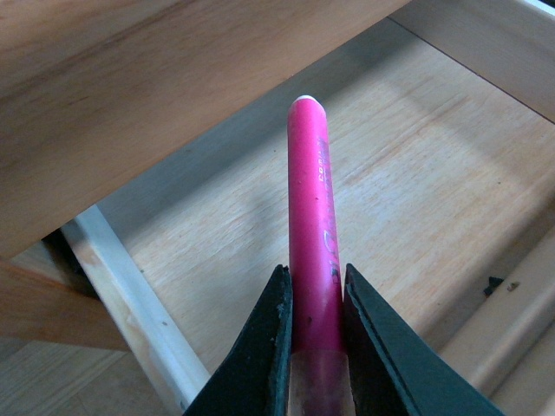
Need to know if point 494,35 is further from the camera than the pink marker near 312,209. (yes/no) yes
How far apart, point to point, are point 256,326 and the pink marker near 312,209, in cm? 4.5
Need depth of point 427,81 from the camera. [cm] 31.0
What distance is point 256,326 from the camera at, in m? 0.074
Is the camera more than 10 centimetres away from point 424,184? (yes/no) yes
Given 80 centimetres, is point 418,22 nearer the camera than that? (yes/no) yes
